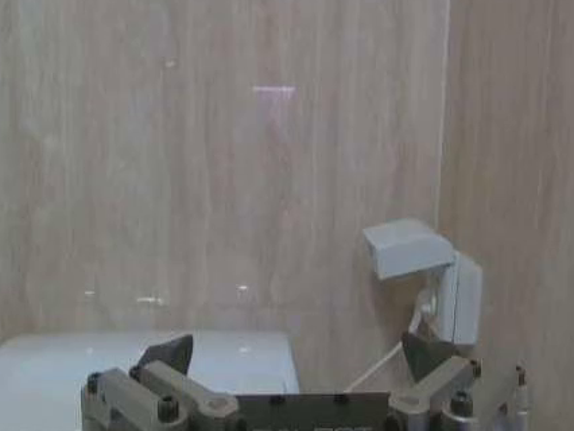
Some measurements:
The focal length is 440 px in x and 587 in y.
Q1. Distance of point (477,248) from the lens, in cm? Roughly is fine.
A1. Approximately 65 centimeters.

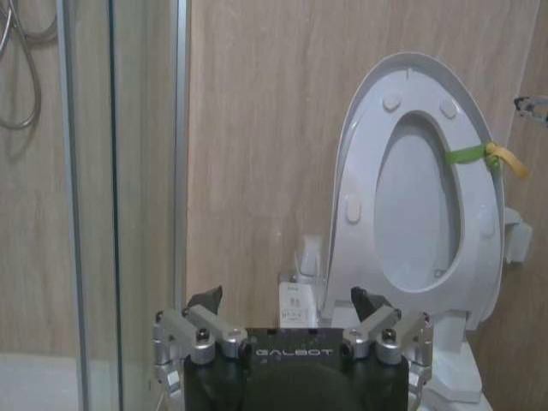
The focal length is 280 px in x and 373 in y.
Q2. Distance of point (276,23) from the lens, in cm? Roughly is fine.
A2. Approximately 83 centimeters.

